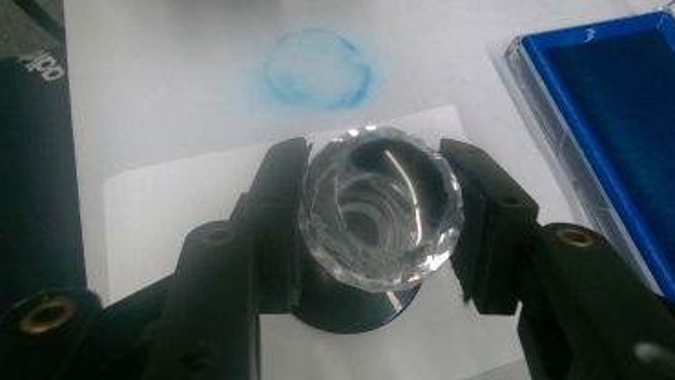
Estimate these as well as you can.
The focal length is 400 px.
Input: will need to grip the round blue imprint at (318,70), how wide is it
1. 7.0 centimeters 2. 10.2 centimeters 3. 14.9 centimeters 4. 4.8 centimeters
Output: 4. 4.8 centimeters
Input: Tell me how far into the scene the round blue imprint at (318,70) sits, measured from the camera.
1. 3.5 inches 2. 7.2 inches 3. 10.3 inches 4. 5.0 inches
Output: 2. 7.2 inches
